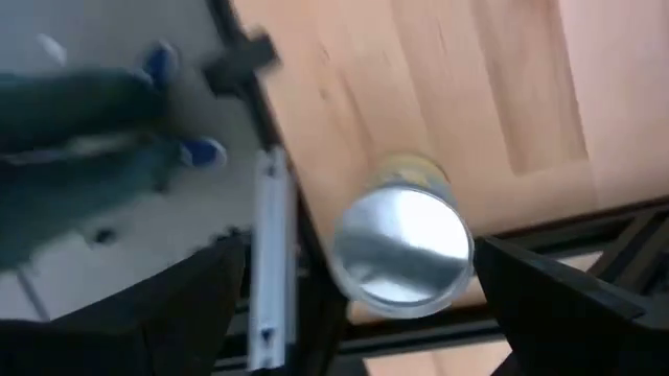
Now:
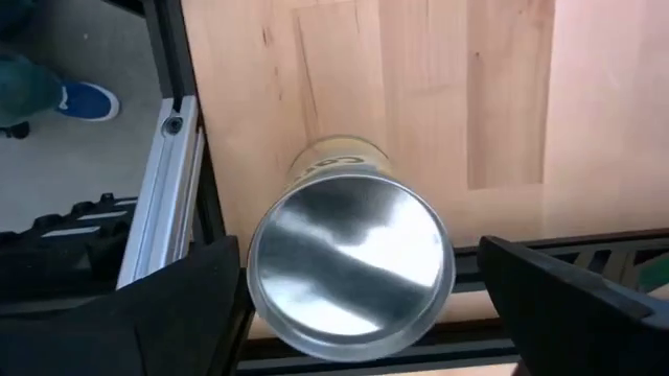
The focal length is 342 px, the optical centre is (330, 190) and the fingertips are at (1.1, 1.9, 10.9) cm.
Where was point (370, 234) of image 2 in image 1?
[411, 230]
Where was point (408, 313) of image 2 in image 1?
[446, 286]
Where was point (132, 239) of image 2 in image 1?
[259, 260]
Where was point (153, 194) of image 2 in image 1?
[266, 228]
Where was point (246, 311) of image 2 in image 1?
[346, 302]
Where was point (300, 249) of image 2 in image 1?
[365, 244]
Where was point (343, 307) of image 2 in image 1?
[400, 283]
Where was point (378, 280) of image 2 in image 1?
[423, 263]
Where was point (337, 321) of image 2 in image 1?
[397, 292]
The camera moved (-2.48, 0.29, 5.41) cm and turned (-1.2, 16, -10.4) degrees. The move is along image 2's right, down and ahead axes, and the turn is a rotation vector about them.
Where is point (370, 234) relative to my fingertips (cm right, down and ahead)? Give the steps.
Match in image 1: (411, 230)
Lens distortion: small
Corrected for the turn = (411, 230) rotated by (1.2, -16, 10.4) degrees = (307, 227)
Shift in x = 307 - 370 = -63 px
Pixels from centre = 307 - 330 = -23 px
Depth = (focal length · move right - pixels from centre · move ahead) / shift = (342 · (-2.48) - (-23) · 5.41) / (-63) = (-848.16 - (-124.43)) / (-63) = -723.73 / (-63) = 11.5 cm
Right of the camera = (x - centre x) · depth / focal length = (370 - 330) · 11.5 / 342 = 1.3 cm
Down from the camera = (y - centre y) · depth / focal length = (234 - 190) · 11.5 / 342 = 1.5 cm
Offset = (right, down, depth) - fingertips = (1.3, 1.5, 11.5) - (1.1, 1.9, 10.9) = (0.2, -0.4, 0.6) cm
Between the fingers? maybe
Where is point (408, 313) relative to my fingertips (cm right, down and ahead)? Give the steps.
Match in image 1: (446, 286)
Lens distortion: small
Corrected for the turn = (446, 286) rotated by (1.2, -16, 10.4) degrees = (329, 284)
Shift in x = 329 - 408 = -79 px
Pixels from centre = 329 - 330 = -1 px
Depth = (focal length · move right - pixels from centre · move ahead) / shift = (342 · (-2.48) - (-1) · 5.41) / (-79) = (-848.16 - (-5.41)) / (-79) = -842.75 / (-79) = 10.7 cm
Right of the camera = (x - centre x) · depth / focal length = (408 - 330) · 10.7 / 342 = 2.4 cm
Down from the camera = (y - centre y) · depth / focal length = (313 - 190) · 10.7 / 342 = 3.8 cm
Offset = (right, down, depth) - fingertips = (2.4, 3.8, 10.7) - (1.1, 1.9, 10.9) = (1.3, 1.9, -0.2) cm
Between the fingers? no
